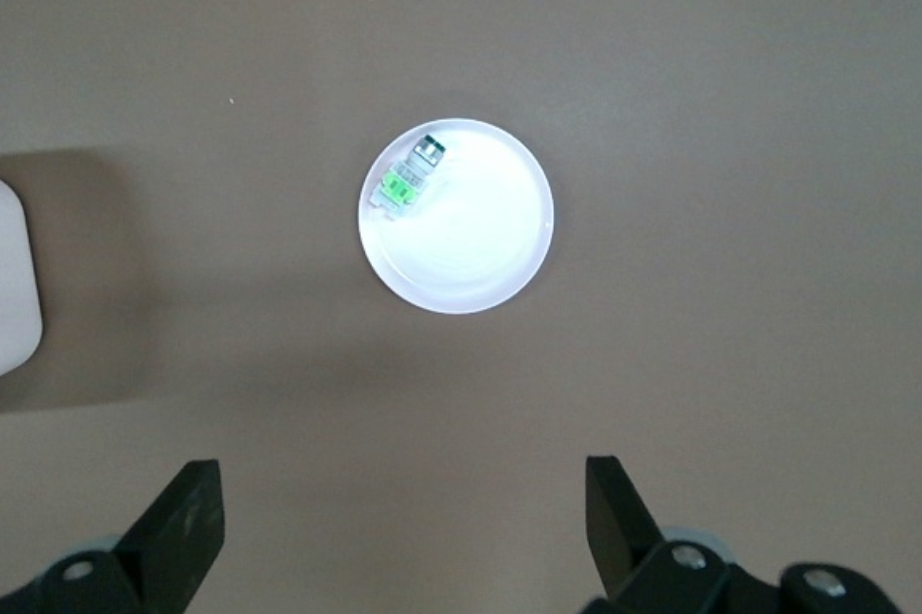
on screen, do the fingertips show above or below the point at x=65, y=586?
above
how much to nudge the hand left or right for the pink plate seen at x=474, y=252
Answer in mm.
43 millimetres to the right
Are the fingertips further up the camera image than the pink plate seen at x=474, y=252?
no
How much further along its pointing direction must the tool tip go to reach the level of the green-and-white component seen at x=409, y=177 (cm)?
about 41.6 centimetres
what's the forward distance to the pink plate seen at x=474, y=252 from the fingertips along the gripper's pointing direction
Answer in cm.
about 43.8 centimetres
